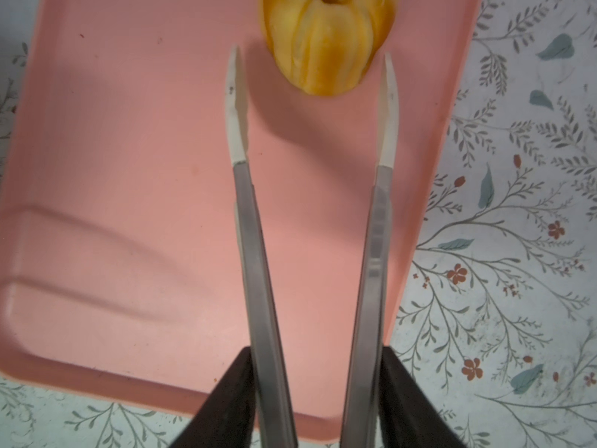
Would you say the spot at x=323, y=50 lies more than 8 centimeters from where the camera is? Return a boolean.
True
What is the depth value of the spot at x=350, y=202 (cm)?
About 18.2 centimeters.
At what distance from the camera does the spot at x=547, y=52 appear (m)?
About 0.178 meters.
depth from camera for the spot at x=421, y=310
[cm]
About 19.3 centimeters.
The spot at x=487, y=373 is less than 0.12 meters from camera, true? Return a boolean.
False
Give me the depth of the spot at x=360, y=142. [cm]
About 17.9 centimeters.
